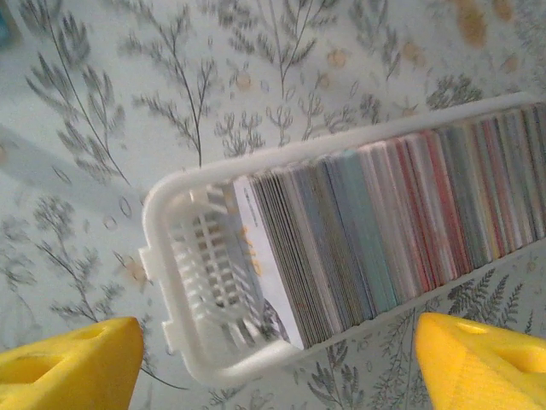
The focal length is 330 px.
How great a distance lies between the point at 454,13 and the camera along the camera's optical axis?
253 millimetres

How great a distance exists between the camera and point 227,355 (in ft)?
0.58

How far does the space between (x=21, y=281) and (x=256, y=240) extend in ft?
0.39

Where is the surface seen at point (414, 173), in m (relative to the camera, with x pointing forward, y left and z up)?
(0.174, -0.073, 0.016)

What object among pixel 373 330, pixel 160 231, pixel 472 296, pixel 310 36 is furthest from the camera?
pixel 472 296

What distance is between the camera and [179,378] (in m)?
0.19

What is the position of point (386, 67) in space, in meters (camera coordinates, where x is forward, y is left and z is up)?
(0.234, -0.079, 0.097)

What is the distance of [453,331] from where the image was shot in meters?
0.08

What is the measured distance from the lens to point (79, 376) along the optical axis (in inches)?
2.57

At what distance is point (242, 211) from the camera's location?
0.16 meters

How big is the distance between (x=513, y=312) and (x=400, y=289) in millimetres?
185

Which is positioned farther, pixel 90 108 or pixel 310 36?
pixel 310 36

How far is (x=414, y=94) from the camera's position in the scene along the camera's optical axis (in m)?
0.24

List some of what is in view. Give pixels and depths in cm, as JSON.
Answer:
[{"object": "white tray", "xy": [162, 222], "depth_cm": 14.7}, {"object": "credit cards", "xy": [367, 231], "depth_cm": 16.4}]

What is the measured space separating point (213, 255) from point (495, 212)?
0.549 ft

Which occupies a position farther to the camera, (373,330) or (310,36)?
(373,330)

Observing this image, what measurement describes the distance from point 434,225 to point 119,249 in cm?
17.1

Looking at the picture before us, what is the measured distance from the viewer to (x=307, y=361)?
0.22m
